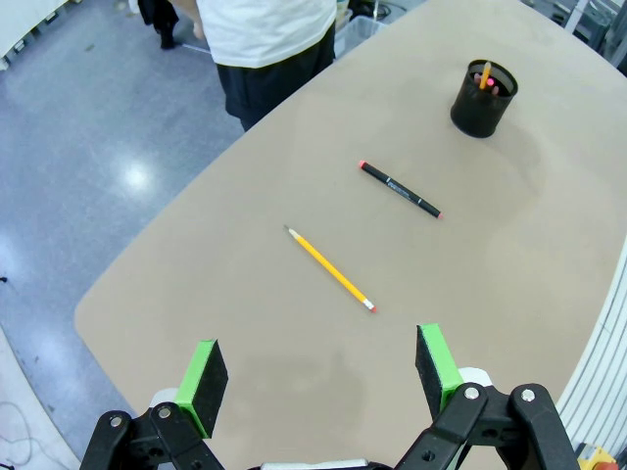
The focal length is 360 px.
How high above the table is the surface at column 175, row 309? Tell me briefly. The surface at column 175, row 309 is 0.0 centimeters above the table.
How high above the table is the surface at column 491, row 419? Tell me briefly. The surface at column 491, row 419 is 33.2 centimeters above the table.
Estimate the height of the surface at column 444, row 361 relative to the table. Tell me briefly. Measured up from the table, the surface at column 444, row 361 is at 31.2 centimeters.
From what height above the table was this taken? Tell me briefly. The camera is 43.3 centimeters above the table.
